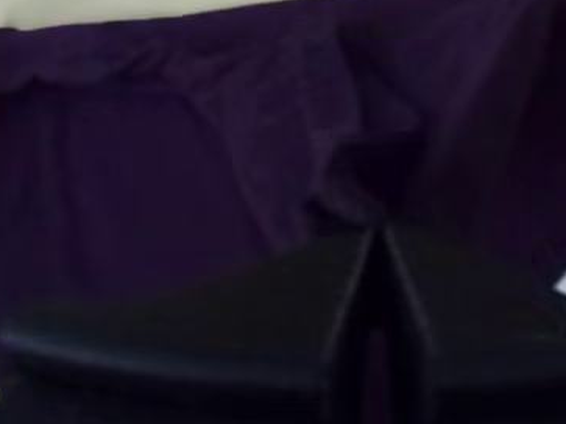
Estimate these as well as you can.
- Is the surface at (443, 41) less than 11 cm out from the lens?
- no
